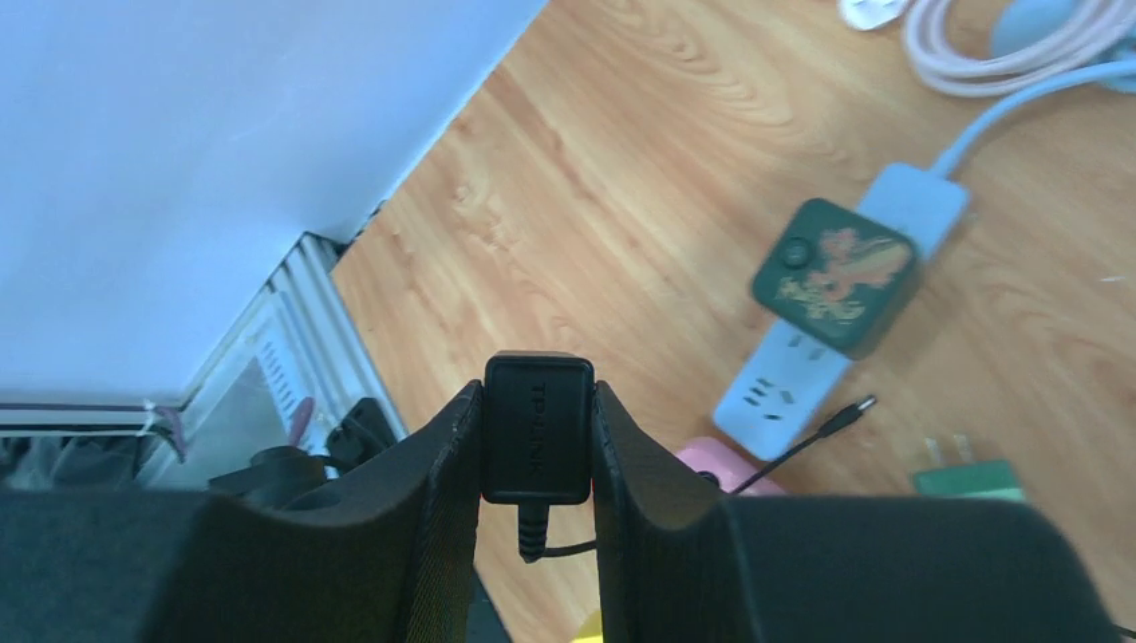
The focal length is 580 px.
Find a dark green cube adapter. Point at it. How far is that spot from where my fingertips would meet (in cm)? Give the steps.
Where the fingertips would meet: at (539, 393), depth ≈ 14.9 cm
Dark green cube adapter: at (837, 275), depth ≈ 25.4 cm
Forward = object depth - fingertip depth = 25.4 - 14.9 = 10.5 cm
Right of the fingertips ≈ 12.8 cm
Down from the fingertips ≈ -3.8 cm
Distance = √(forward² + right² + down²) = √(10.5² + 12.8² + (-3.8)²) = 17.0 cm
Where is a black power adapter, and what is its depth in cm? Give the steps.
Position in the image: (537, 382)
Opposite edges: (533, 560), (539, 354)
Size in pixels = √((539 - 533)² + (560 - 354)²) = 206 px
Physical size ≈ 4.9 cm
Depth = focal length × physical size / size in pixels = 580 × 4.9 / 206 = 13.8 cm
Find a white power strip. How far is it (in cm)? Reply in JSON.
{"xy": [795, 369], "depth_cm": 31.4}
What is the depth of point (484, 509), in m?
0.440
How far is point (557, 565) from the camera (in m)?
0.400
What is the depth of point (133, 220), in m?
0.503
